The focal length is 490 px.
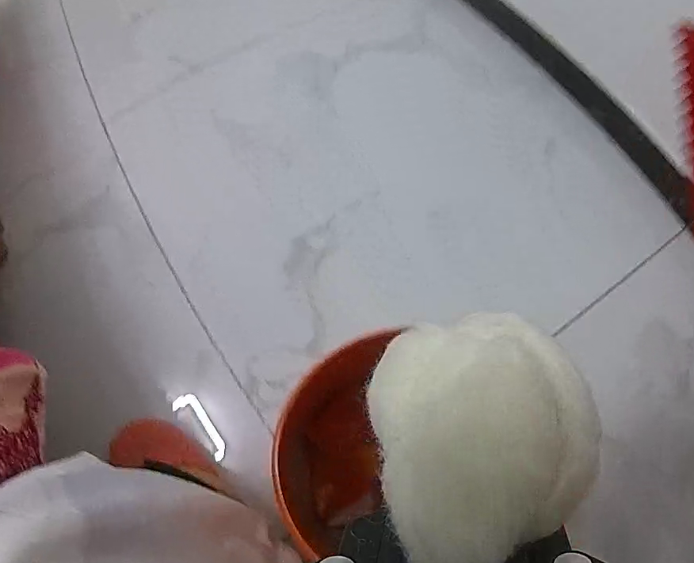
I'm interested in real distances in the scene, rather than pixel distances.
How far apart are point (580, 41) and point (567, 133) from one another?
0.192 metres

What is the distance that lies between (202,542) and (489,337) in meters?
0.284

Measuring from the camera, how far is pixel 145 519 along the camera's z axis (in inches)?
10.09

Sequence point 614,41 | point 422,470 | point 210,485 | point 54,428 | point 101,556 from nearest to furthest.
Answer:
point 422,470 < point 101,556 < point 210,485 < point 54,428 < point 614,41

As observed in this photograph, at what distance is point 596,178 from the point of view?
0.778m

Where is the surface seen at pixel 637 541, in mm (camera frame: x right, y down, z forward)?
(414, 374, 544)

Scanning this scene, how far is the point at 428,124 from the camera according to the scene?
2.630 feet

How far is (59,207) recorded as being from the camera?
738mm

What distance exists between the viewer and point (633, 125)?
760 mm

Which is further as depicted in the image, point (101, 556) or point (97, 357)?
point (97, 357)

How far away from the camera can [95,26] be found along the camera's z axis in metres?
0.935

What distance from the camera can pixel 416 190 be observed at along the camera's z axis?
2.455 ft

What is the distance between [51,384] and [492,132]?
0.819 metres

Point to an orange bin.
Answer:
[325, 427]

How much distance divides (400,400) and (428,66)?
88.9 cm

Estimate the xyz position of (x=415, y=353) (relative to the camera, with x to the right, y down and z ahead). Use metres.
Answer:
(0.014, 0.015, 0.102)

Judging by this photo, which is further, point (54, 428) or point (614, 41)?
point (614, 41)

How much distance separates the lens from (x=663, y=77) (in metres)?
0.658
